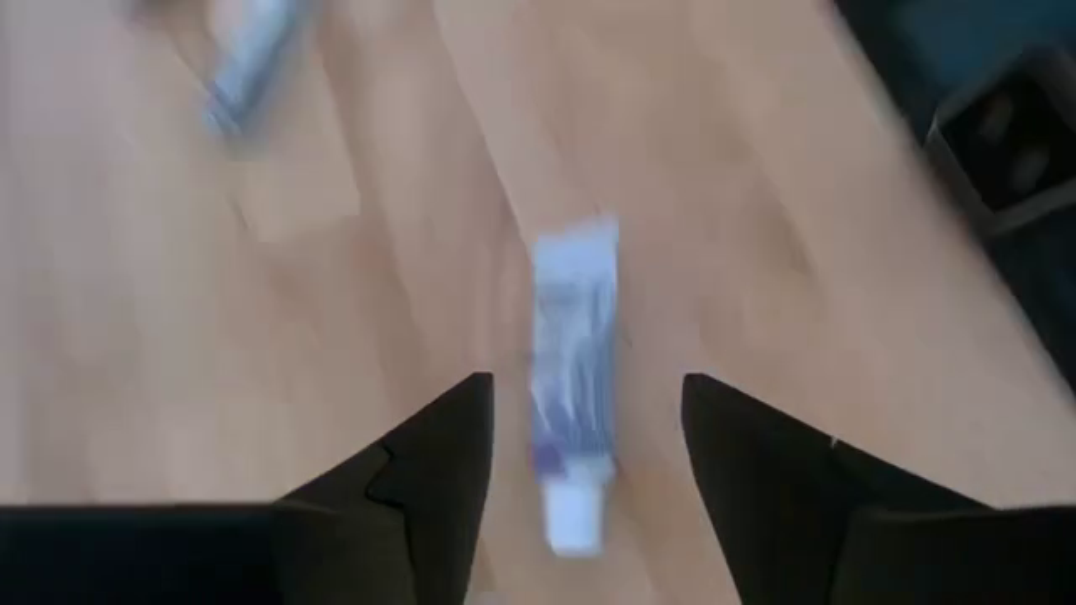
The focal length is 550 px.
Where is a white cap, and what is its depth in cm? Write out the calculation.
Location: (574, 496)
Edges: (574, 479), (574, 557)
Size in the image = 557 - 479 = 78 px
True size ≈ 2.2 cm
Depth = focal length × true size / size in the image = 550 × 2.2 / 78 = 15.5 cm
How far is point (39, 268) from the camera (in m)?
0.207
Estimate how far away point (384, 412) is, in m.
0.188
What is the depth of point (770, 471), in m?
0.073
